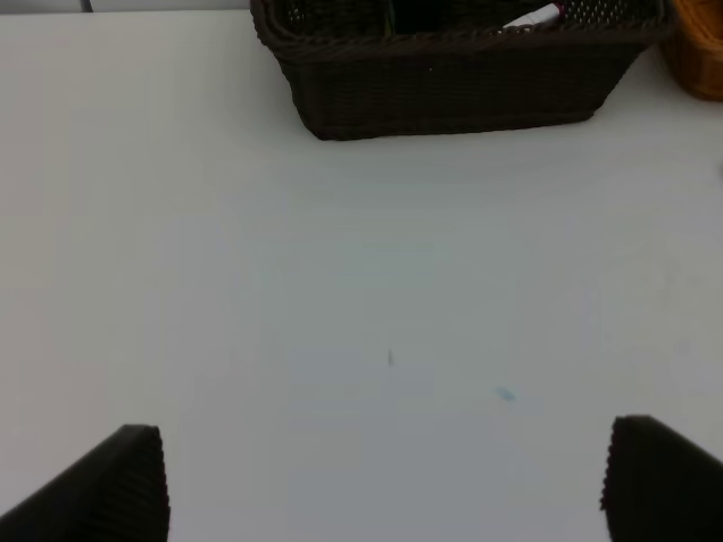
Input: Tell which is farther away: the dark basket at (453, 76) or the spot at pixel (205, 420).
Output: dark basket at (453, 76)
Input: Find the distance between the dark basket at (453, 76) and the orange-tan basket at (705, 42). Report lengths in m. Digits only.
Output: 0.207
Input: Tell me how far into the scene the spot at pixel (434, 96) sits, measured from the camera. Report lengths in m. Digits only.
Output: 0.502
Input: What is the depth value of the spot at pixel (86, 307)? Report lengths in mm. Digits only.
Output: 441
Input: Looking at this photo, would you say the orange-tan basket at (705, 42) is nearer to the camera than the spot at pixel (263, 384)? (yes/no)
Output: no
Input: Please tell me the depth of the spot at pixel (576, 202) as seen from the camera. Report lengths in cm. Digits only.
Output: 51.7
